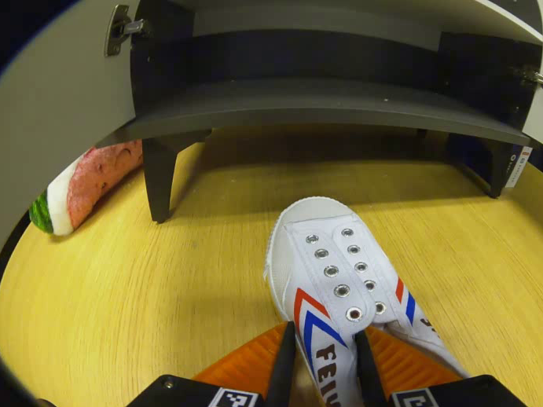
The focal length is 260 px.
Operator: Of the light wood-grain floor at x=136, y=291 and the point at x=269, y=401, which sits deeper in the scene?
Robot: the light wood-grain floor at x=136, y=291
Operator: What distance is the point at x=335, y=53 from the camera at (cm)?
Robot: ~33.1 cm
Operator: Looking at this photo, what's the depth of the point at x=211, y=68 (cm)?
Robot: ~34.0 cm
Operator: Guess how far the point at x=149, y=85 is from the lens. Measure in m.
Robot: ~0.209 m
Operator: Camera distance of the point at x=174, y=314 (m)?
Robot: ~0.180 m
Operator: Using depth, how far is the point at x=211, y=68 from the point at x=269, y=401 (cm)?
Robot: ~43.6 cm
